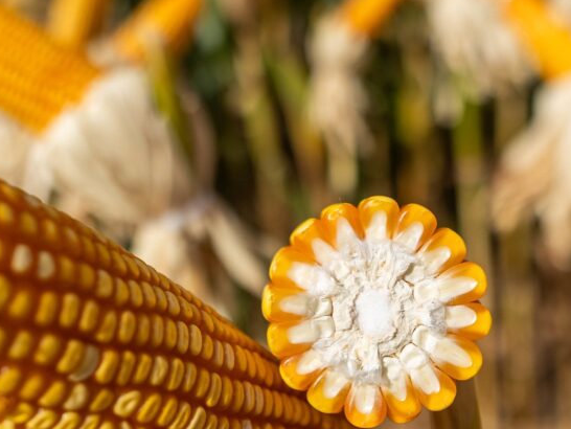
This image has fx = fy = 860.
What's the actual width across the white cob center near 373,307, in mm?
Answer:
That'd be about 40 mm.
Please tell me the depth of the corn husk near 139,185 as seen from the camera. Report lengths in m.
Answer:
Maybe 0.399 m.
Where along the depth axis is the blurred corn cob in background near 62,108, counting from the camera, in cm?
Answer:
Approximately 42.2 cm.
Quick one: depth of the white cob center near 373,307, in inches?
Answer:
7.3 in.
